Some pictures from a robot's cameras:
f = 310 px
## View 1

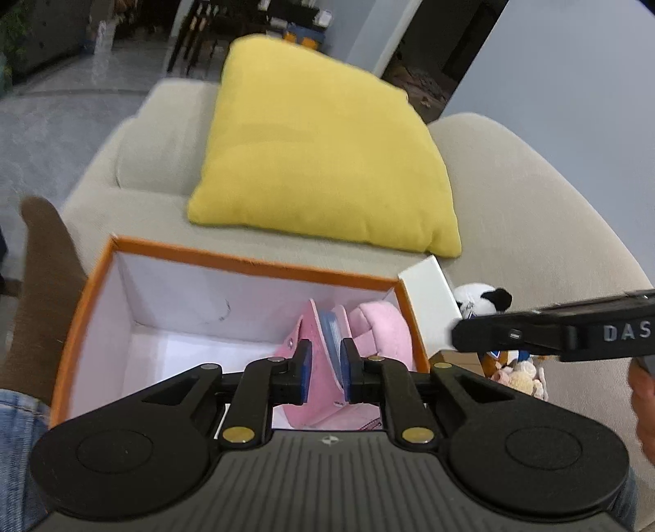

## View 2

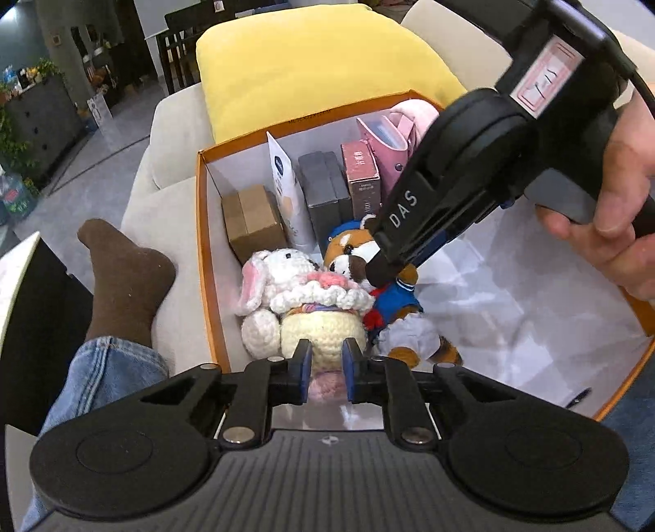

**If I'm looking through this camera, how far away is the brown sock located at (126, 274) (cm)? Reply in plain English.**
The estimated depth of the brown sock located at (126, 274) from the camera is 31.8 cm.

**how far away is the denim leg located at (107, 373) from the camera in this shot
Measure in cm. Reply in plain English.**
Seen from the camera, the denim leg located at (107, 373) lies at a depth of 20.2 cm.

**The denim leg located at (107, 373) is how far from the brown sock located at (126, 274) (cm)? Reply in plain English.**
The distance separating the brown sock located at (126, 274) and the denim leg located at (107, 373) is roughly 15.3 cm.

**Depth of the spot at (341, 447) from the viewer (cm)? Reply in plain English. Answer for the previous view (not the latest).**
Looking through the camera, the spot at (341, 447) is about 5.6 cm away.

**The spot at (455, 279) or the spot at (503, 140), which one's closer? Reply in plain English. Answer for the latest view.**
In the comparison between the spot at (503, 140) and the spot at (455, 279), the closer to the camera is the spot at (503, 140).

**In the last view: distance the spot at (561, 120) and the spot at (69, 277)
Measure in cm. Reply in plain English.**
Going straight from the spot at (561, 120) to the spot at (69, 277) covers 98.6 cm.

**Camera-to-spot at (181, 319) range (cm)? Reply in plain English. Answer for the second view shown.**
The spot at (181, 319) has a depth from the camera of 29.6 cm.

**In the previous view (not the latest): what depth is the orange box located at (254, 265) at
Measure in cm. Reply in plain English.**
In camera coordinates, the orange box located at (254, 265) has a depth of 22.1 cm.

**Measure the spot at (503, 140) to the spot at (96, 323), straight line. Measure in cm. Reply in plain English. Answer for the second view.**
Going straight from the spot at (503, 140) to the spot at (96, 323) covers 38.1 cm.

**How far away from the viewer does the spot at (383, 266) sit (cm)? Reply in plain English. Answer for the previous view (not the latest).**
The distance between the lens and the spot at (383, 266) is 46.9 cm.

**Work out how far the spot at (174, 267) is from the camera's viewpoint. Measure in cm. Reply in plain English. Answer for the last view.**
Along the camera's viewing axis, the spot at (174, 267) is 35.0 cm out.

